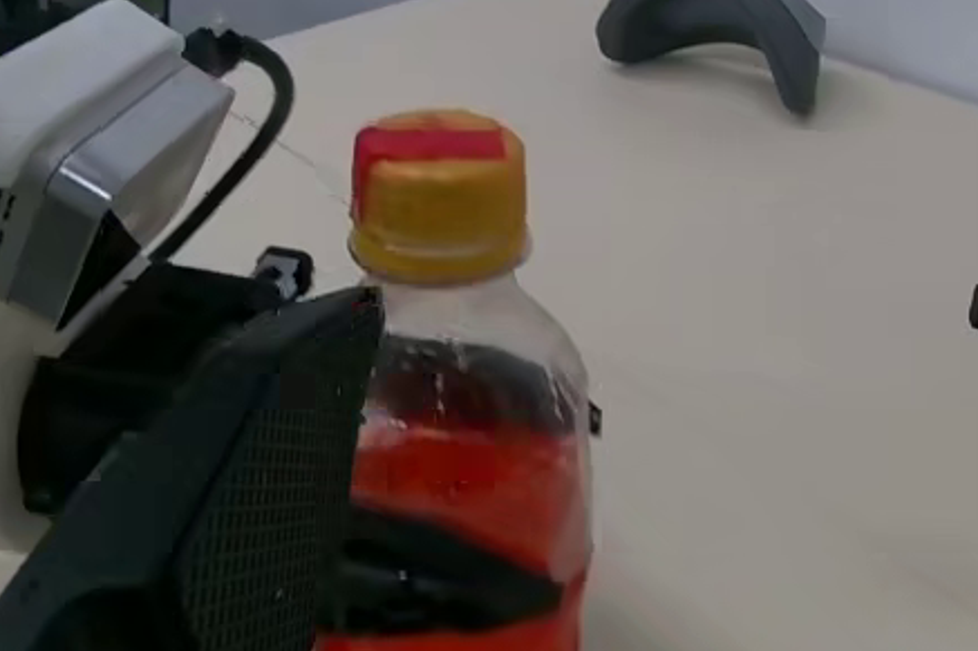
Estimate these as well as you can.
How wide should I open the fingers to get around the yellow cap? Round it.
~0.03 metres.
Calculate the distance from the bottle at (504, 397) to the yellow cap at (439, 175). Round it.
~0.04 metres.
